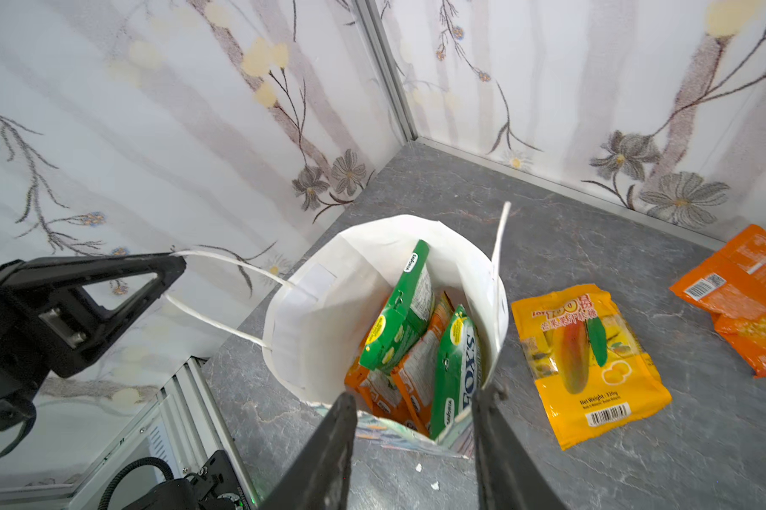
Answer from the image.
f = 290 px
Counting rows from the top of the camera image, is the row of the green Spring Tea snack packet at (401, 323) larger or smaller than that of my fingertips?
smaller
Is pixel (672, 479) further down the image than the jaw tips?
yes
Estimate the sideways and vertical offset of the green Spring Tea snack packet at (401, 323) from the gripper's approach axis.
left by 0.007m, down by 0.101m
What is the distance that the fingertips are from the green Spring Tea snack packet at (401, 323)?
about 0.190m
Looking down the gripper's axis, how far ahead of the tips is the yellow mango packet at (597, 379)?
about 0.184m
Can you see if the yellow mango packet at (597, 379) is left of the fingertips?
no
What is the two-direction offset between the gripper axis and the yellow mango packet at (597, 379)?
right by 0.228m, down by 0.201m
